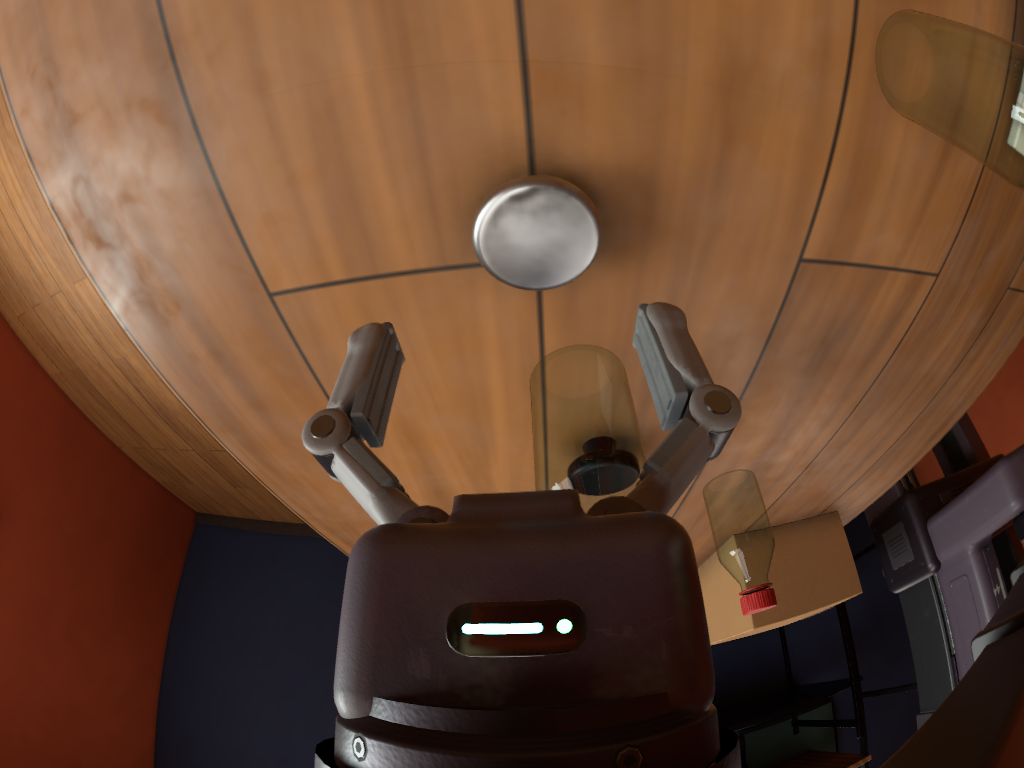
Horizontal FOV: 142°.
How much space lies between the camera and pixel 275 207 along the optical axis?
152 mm

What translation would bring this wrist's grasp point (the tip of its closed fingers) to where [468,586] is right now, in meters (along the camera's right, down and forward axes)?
(-0.007, 0.045, -0.066)

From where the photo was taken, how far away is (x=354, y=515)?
40.2 cm

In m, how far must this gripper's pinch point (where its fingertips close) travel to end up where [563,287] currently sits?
0.083

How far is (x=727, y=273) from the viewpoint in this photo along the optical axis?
18.3 centimetres

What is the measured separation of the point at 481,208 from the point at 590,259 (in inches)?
1.91

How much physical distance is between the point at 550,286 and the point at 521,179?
0.049 metres

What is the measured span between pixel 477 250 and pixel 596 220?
1.89 inches

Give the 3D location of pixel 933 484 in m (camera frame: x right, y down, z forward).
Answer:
(0.791, 0.189, 0.466)

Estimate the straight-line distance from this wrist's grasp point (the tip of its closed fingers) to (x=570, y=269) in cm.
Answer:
5.9

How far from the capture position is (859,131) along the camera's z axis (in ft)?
0.378

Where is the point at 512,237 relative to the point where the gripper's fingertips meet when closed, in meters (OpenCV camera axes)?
(-0.001, -0.040, 0.033)

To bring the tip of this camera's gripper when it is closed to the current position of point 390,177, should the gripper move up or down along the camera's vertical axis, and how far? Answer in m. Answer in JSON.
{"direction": "up", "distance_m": 0.068}

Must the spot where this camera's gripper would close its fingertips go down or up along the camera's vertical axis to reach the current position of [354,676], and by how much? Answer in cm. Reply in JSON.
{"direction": "down", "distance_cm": 5.7}

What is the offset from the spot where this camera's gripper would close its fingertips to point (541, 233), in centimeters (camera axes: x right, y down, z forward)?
(1.0, -4.2, 3.2)

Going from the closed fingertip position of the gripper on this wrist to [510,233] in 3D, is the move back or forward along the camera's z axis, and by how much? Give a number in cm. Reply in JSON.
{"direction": "forward", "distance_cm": 3.2}

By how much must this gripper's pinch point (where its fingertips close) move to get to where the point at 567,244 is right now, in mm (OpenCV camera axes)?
(21, -39, 36)

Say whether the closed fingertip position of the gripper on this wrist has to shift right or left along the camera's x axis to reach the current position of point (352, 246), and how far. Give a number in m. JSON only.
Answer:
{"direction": "left", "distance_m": 0.074}

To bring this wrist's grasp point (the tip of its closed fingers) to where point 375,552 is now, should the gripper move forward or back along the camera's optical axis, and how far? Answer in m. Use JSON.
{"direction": "back", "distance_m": 0.062}

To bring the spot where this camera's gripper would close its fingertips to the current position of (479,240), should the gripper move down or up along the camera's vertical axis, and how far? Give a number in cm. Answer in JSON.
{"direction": "up", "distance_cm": 4.0}
